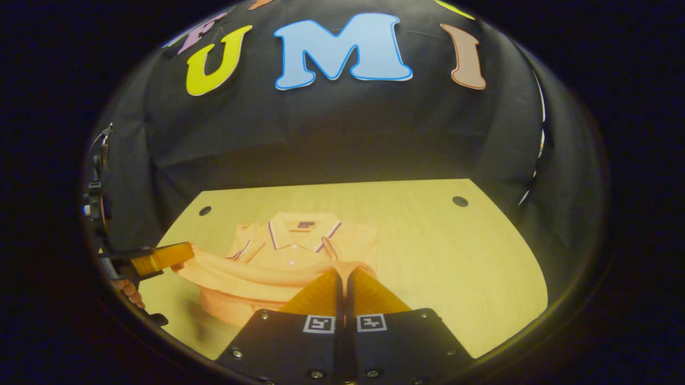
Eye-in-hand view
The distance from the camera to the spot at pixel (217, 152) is 0.464 m.
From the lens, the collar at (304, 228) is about 0.386 m away.
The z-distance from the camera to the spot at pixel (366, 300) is 0.088 m.
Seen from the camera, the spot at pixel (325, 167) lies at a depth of 0.518 m.
